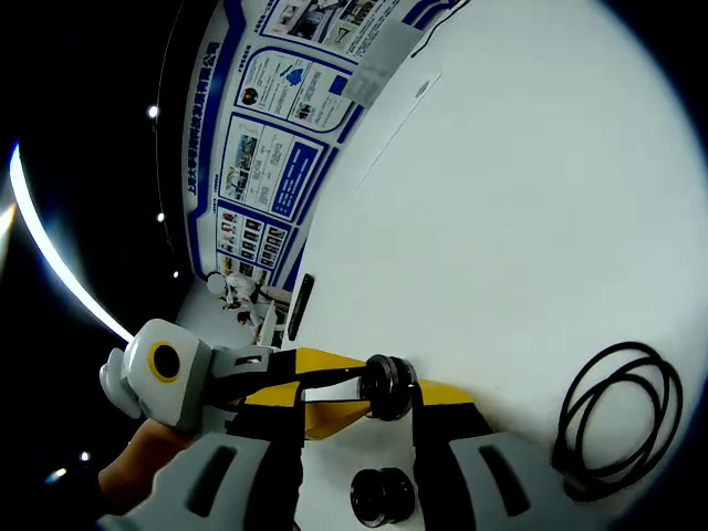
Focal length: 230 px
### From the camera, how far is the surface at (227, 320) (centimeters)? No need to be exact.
~367 centimeters

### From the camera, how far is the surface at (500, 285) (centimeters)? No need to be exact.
~10 centimeters

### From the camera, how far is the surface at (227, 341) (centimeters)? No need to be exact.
~351 centimeters

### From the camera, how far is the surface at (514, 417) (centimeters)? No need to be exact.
~6 centimeters

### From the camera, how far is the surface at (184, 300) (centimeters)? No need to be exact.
~352 centimeters

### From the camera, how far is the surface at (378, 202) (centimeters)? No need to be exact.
~29 centimeters

